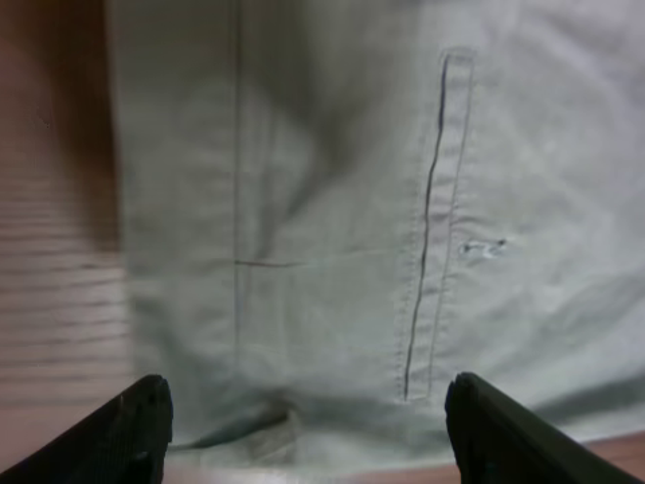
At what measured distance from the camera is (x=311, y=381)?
181 mm

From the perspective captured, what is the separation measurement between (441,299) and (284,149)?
0.309 ft

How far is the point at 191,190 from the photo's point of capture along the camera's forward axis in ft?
0.468

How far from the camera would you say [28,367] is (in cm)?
14.4

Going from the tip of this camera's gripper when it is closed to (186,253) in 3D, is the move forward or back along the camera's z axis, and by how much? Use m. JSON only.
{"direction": "forward", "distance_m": 0.054}

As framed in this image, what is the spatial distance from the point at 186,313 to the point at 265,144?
6.6 cm

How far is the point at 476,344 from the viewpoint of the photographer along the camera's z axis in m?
0.202

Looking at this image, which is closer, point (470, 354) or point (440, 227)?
point (440, 227)

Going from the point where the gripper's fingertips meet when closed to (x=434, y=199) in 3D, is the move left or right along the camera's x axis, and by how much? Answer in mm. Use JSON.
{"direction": "right", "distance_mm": 47}

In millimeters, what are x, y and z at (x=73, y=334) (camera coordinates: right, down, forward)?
(-85, 31, 145)

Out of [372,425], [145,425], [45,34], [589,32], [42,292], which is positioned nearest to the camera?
[145,425]

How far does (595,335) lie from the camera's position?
0.221m

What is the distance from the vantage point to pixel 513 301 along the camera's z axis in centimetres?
20.1

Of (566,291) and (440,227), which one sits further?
(566,291)

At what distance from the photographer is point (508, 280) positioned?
0.197 m

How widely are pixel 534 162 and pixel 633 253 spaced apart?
0.084 meters

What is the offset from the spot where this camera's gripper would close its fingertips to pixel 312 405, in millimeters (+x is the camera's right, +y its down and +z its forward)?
(-1, 36, 90)

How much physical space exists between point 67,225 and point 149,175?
0.030 m

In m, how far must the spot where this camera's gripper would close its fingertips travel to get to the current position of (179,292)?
0.076

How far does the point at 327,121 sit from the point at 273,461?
0.144 meters

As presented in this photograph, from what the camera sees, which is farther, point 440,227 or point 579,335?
point 579,335

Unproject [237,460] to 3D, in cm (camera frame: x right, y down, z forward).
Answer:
(-3.6, 9.2, 18.2)

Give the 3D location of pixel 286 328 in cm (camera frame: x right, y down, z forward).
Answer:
(-1.4, 3.4, 17.0)

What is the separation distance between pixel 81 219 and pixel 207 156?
0.044 m

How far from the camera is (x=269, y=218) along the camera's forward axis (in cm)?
15.4

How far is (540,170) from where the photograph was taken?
0.602 ft

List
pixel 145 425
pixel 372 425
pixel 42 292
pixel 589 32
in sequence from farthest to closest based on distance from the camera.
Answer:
pixel 372 425
pixel 589 32
pixel 42 292
pixel 145 425
